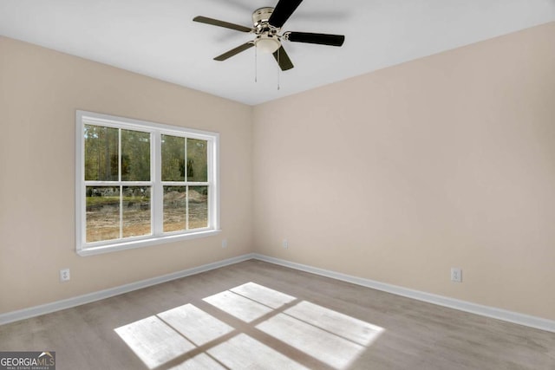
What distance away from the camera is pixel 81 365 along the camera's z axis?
2.01m

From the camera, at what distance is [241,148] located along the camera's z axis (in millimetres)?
4906

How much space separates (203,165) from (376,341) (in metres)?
3.35

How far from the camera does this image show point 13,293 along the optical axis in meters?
2.69

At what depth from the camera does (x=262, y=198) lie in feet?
16.2

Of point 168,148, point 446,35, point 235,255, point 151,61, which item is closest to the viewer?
point 446,35

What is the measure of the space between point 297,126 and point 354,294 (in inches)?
99.7

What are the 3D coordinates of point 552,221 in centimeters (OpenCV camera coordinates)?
(242, 32, 247)

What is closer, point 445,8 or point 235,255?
point 445,8

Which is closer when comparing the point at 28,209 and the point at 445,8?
the point at 445,8

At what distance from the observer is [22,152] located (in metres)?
2.75

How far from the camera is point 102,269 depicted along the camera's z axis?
3.25 metres

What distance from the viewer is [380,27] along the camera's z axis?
2562mm

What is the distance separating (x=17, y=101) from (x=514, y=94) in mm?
4764

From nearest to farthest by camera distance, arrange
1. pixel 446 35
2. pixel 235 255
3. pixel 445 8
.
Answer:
pixel 445 8, pixel 446 35, pixel 235 255

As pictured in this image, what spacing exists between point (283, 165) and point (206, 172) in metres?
1.24

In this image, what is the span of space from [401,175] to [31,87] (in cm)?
407

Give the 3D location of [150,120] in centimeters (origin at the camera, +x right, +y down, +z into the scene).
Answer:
(-168, -85, 370)

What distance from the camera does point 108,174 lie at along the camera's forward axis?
3.41 meters

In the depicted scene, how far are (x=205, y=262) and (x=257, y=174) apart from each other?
1724mm

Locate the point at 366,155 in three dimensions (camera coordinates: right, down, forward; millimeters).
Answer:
(1150, -382, 3629)

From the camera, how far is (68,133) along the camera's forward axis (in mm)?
3031
